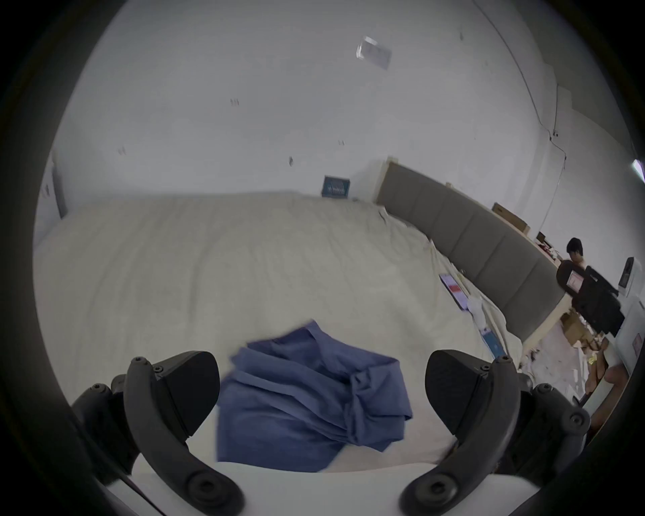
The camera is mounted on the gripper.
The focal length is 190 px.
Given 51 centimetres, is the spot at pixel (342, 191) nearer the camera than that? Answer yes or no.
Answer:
No
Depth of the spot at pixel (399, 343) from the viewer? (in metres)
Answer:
The depth is 0.386 metres.
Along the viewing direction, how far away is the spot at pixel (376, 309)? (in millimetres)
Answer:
That's 456 millimetres.
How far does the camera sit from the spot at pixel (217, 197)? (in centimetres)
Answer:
It's roughly 86.8 centimetres from the lens.
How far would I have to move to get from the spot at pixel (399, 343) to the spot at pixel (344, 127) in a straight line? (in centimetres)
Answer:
The distance is about 107.4 centimetres.
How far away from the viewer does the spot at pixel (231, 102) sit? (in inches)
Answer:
Estimated at 24.9 inches.
